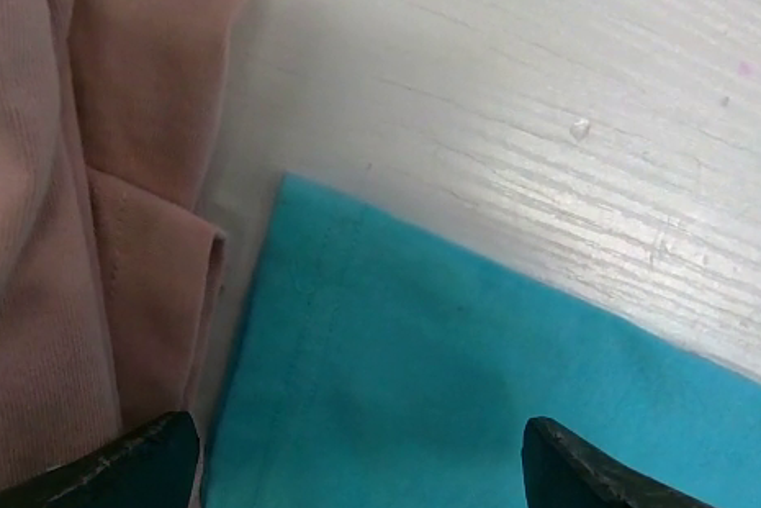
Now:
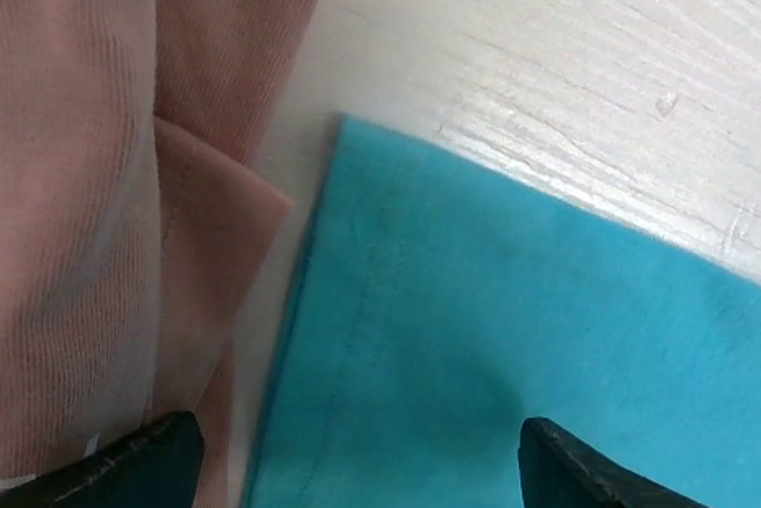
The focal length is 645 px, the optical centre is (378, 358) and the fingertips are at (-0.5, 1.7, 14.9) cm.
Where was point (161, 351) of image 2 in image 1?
[119, 375]
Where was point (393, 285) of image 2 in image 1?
[329, 328]
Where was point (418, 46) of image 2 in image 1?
[342, 95]
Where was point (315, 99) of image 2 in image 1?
[255, 155]
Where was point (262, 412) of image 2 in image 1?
[211, 439]
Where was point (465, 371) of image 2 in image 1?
[397, 410]
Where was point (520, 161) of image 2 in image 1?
[445, 191]
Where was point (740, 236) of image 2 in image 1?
[668, 250]
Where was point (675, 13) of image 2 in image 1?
[579, 47]
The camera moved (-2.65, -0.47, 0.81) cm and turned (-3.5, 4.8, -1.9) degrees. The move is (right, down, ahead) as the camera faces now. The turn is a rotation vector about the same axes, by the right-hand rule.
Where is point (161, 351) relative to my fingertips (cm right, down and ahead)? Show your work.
In image 1: (119, 375)
Lens distortion: small
Without the rotation = (119, 375) rotated by (3.5, -4.8, 1.9) degrees = (54, 326)
Shift in x = 54 − 161 = -107 px
Pixels from centre = 54 − 378 = -324 px
Depth = (focal length × move right − pixels from centre × move ahead) / shift = (645 × (-2.65) − (-324) × 0.81) / (-107) = (-1709.25 − (-262.44)) / (-107) = -1446.81 / (-107) = 13.5 cm
Right of the camera = (x − centre x) × depth / focal length = (161 − 378) × 13.5 / 645 = -4.5 cm
Down from the camera = (y − centre y) × depth / focal length = (351 − 358) × 13.5 / 645 = -0.1 cm
From the fingertips = (right, down, depth) − fingertips = (-4.5, -0.1, 13.5) − (-0.5, 1.7, 14.9) = (-4.0, -1.8, -1.4) cm
Between the fingers? no
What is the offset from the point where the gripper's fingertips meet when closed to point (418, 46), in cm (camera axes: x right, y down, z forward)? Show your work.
In image 1: (342, 95)
Lens distortion: small
Without the rotation = (342, 95) rotated by (3.5, -4.8, 1.9) degrees = (295, 44)
Shift in x = 295 − 418 = -123 px
Pixels from centre = 295 − 378 = -83 px
Depth = (focal length × move right − pixels from centre × move ahead) / shift = (645 × (-2.65) − (-83) × 0.81) / (-123) = (-1709.25 − (-67.23)) / (-123) = -1642.02 / (-123) = 13.3 cm
Right of the camera = (x − centre x) × depth / focal length = (418 − 378) × 13.3 / 645 = 0.8 cm
Down from the camera = (y − centre y) × depth / focal length = (46 − 358) × 13.3 / 645 = -6.4 cm
From the fingertips = (right, down, depth) − fingertips = (0.8, -6.4, 13.3) − (-0.5, 1.7, 14.9) = (1.3, -8.1, -1.6) cm
Between the fingers? no
